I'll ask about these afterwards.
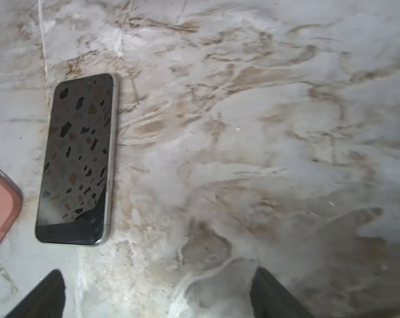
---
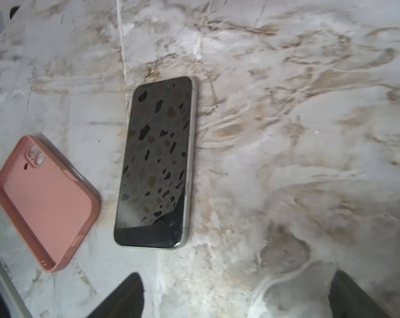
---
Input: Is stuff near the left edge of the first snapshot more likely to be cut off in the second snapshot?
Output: No
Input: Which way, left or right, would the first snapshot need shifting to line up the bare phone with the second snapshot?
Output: Right
